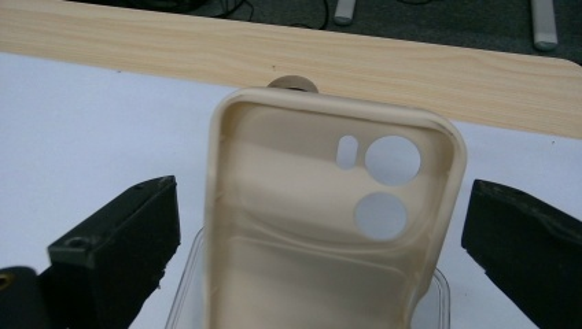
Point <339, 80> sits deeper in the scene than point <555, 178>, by 6.1 cm.
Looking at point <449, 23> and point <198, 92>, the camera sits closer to point <198, 92>.
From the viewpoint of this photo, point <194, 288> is 18.5 cm away.
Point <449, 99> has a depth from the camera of 24.5 cm.
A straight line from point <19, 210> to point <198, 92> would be 15.6 cm long.
